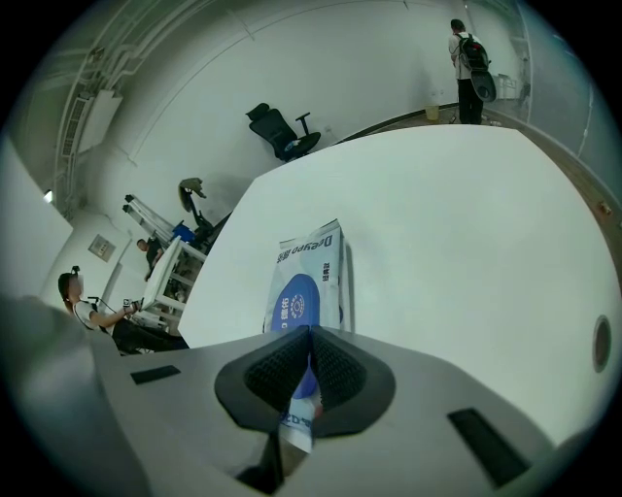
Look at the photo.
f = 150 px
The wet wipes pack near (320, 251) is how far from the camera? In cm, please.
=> 16.6 cm
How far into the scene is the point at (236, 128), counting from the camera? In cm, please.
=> 150.8 cm
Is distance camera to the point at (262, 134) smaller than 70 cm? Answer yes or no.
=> no
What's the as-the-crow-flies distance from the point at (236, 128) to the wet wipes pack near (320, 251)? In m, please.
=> 2.401 m
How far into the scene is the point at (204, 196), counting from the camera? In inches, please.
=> 70.2 in
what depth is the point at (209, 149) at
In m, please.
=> 1.599 m
